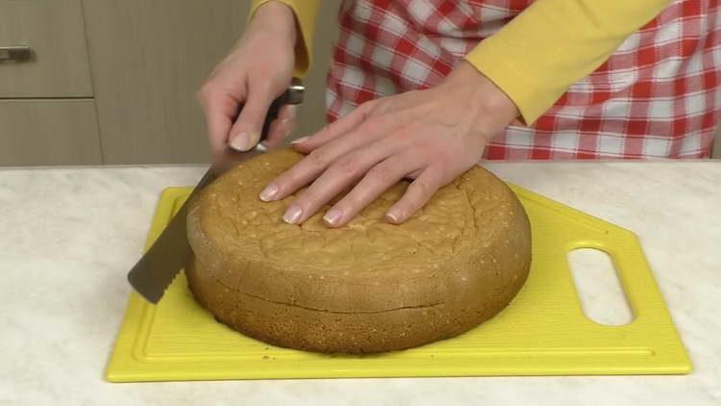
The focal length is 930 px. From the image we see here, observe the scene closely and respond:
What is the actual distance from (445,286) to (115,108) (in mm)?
1350

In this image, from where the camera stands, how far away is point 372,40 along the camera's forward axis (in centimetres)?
117

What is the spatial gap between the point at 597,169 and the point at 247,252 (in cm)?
46

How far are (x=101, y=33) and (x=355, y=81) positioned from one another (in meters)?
0.82

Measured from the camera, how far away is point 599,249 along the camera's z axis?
34.9 inches

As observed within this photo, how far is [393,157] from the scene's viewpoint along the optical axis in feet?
2.77

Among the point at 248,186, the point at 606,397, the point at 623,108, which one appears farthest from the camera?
the point at 623,108

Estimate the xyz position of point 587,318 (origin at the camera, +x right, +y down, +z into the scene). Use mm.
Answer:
(190, 97, 776)

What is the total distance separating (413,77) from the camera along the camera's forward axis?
1134 millimetres

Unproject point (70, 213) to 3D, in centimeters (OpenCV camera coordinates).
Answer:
(-29, 1, 94)

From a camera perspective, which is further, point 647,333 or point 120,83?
point 120,83

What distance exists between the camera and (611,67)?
1.11 metres

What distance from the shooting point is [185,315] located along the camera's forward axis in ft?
2.57

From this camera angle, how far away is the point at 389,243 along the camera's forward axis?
0.75 meters

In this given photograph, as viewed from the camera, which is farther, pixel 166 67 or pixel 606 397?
pixel 166 67

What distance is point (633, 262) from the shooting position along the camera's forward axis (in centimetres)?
86

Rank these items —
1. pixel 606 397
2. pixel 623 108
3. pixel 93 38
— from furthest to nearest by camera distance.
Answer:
1. pixel 93 38
2. pixel 623 108
3. pixel 606 397

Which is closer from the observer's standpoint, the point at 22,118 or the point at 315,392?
the point at 315,392

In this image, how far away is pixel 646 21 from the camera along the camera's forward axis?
94cm

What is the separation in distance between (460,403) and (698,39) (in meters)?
0.64

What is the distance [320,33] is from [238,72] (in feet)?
2.90

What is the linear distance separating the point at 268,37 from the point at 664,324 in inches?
20.5

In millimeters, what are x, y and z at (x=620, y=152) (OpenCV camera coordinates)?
(317, -62, 1132)
